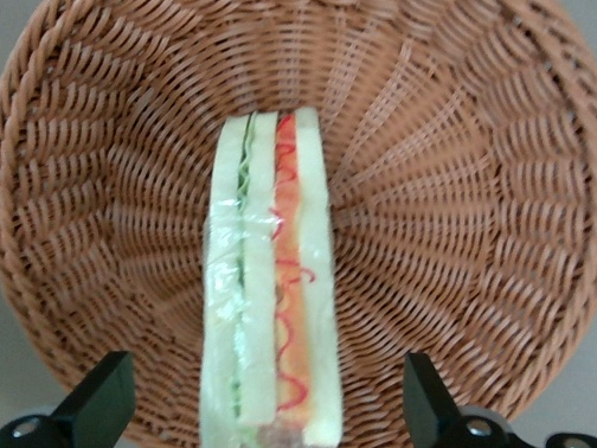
> Measure the basket at column 481, row 159 to the spot at column 546, row 261, straight line. I need it in centimetres. (Use "N/A" if it's out of view.)
6.1 cm
> Find the distance between the sandwich and the camera. I need it in centimetres. (Use "N/A" if it's out of view.)
17.6 cm
> Depth of the spot at column 109, row 400 from the viewer in centimetres?
13.3 cm
